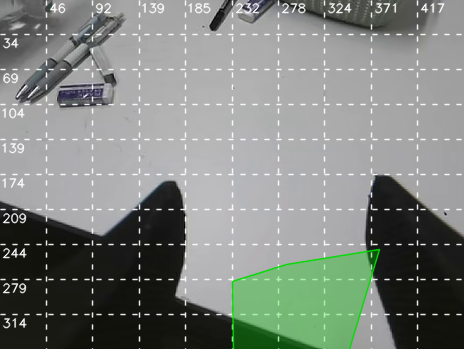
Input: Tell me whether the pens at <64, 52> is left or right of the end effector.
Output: left
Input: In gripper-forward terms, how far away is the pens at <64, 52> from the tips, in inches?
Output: 14.2 inches
